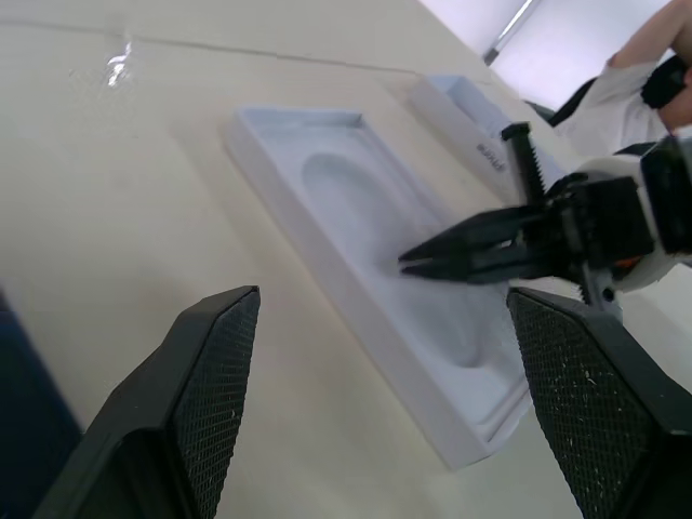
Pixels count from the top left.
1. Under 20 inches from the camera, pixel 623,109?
No.
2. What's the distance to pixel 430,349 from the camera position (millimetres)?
Estimated at 196 millimetres.
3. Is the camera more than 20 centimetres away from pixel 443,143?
Yes.
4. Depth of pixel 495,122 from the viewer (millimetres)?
416 millimetres.
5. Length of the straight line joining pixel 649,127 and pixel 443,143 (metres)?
My estimate is 0.865 metres.
